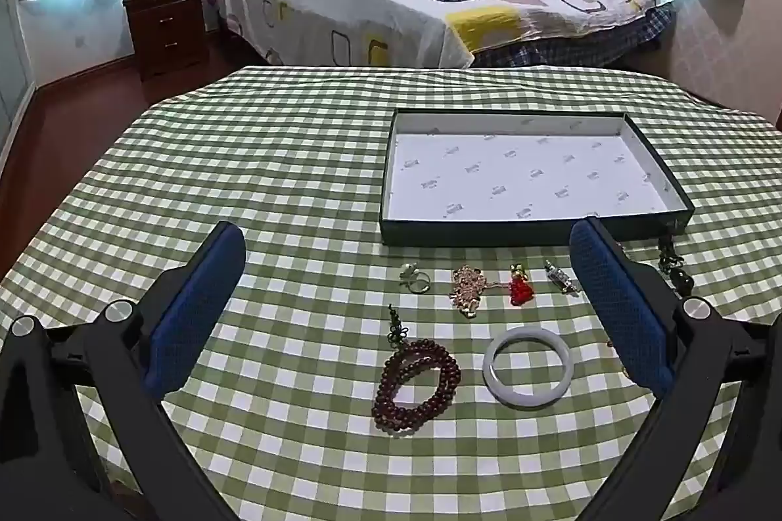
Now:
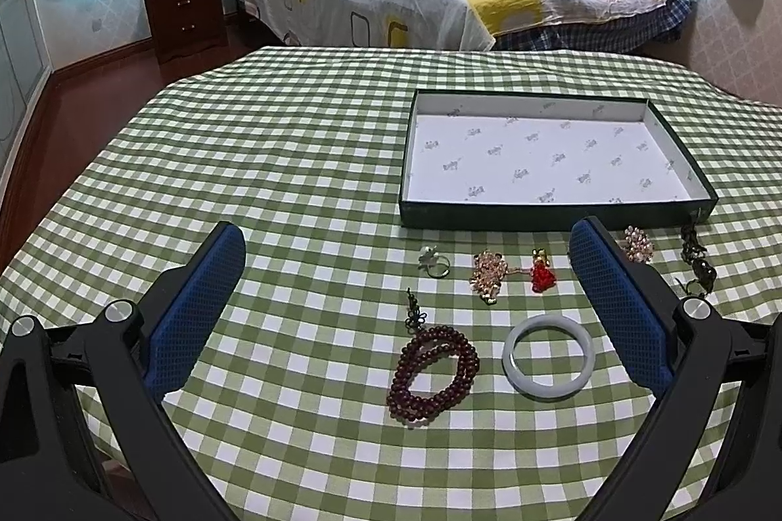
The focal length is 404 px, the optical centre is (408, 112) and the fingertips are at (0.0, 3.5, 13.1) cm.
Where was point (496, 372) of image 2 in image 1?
[477, 383]
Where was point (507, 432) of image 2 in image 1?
[489, 440]
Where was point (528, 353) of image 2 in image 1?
[508, 364]
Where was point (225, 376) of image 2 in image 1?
[216, 391]
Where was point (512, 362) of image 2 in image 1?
[492, 373]
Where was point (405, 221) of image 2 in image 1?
[386, 239]
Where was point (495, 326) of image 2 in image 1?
[475, 338]
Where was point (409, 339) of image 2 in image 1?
[392, 353]
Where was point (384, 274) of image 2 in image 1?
[366, 291]
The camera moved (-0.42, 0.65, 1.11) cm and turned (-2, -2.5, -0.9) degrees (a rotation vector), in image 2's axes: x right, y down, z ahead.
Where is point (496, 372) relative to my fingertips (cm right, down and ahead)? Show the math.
In image 1: (477, 383)
Lens distortion: too large to triangulate
Depth by eye ≈ 23.5 cm
Right of the camera ≈ 6.1 cm
Down from the camera ≈ 18.2 cm
From the fingertips = (right, down, depth) − fingertips = (6.1, 18.2, 23.5) − (0.0, 3.5, 13.1) = (6.1, 14.7, 10.4) cm
Is that point where the fingertips would close? no
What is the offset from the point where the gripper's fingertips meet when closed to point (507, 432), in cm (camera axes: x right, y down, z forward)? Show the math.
In image 1: (489, 440)
Lens distortion: too large to triangulate
Depth by eye ≈ 19.4 cm
Right of the camera ≈ 6.4 cm
Down from the camera ≈ 20.7 cm
From the fingertips = (right, down, depth) − fingertips = (6.4, 20.7, 19.4) − (0.0, 3.5, 13.1) = (6.4, 17.2, 6.3) cm
Is that point where the fingertips would close? no
